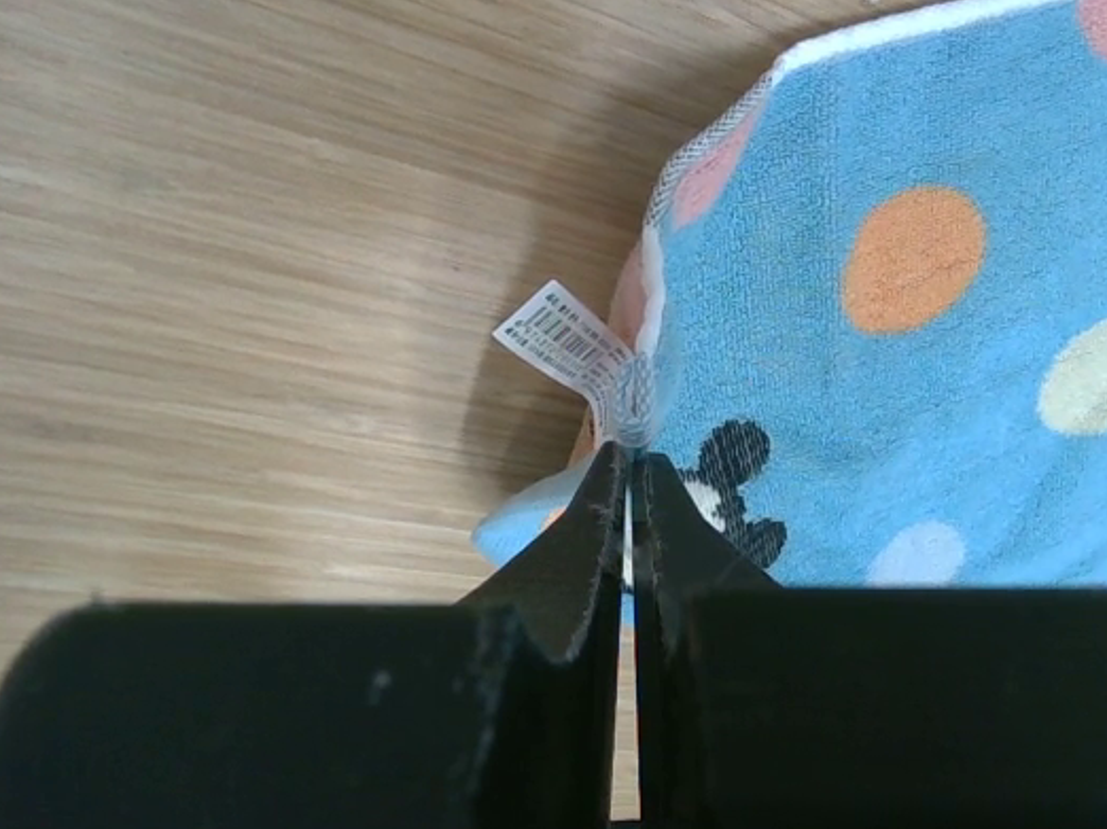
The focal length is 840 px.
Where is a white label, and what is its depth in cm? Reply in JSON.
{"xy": [550, 331], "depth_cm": 21.8}
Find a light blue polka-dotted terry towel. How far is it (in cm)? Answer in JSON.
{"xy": [974, 300], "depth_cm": 24.2}
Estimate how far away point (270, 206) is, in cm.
18.6
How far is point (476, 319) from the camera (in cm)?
21.2
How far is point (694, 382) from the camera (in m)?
0.231
